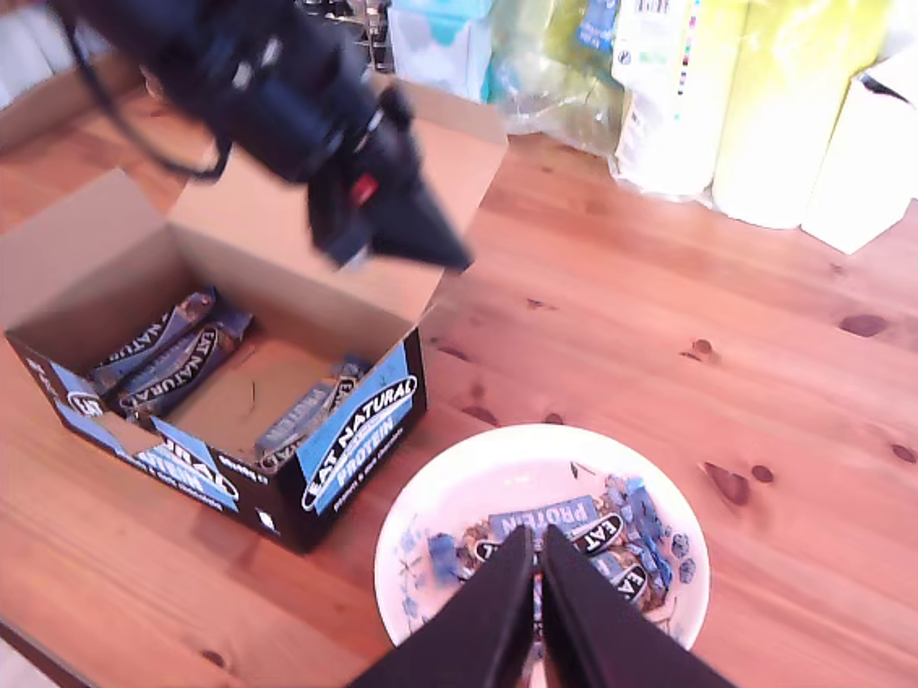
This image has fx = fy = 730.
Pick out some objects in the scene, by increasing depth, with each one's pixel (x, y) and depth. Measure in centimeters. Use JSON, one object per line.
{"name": "protein bar", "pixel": [281, 440], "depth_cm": 50.7}
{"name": "protein bar", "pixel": [167, 380], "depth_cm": 54.7}
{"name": "protein bar", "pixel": [198, 305], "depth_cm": 58.4}
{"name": "white carton", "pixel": [865, 185], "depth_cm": 64.2}
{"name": "clear plastic bag", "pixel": [544, 78], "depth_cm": 77.0}

